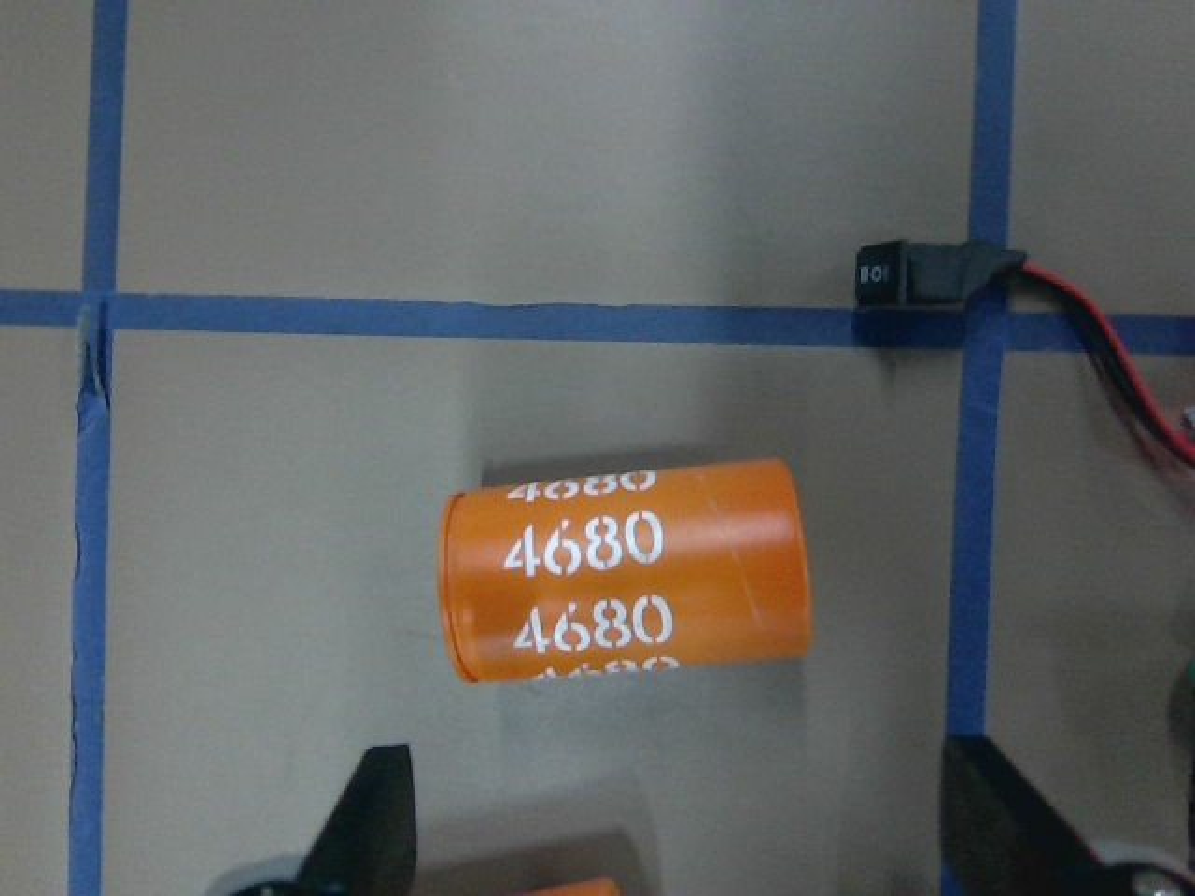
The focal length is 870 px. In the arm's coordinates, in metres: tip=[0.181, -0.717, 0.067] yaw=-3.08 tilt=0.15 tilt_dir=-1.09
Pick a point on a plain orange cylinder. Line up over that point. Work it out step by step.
Plain orange cylinder: pixel (645, 570)
Going straight down, the gripper lands at: (668, 673)
Gap right in the picture: about -0.005 m
Gap up in the picture: about 0.032 m
Picture right, in the arm's axes = (cos(yaw), sin(yaw)) = (cos(-3.08), sin(-3.08)) = (-0.998, -0.062)
Picture up, in the arm's axes = (-sin(yaw), cos(yaw)) = (0.062, -0.998)
Move = gap right * picture right + gap up * picture up = -0.005 * (-0.998, -0.062) + 0.032 * (0.062, -0.998) = (0.007, -0.032) m
Goal = tip + move = (0.181, -0.717) + (0.007, -0.032) = (0.188, -0.749) m
Length of the move = sqrt(0.007^2 + (-0.032)^2) = 0.033 m
Lined up before moving (within 0.02 m)? 0.033 >= 0.02, so no
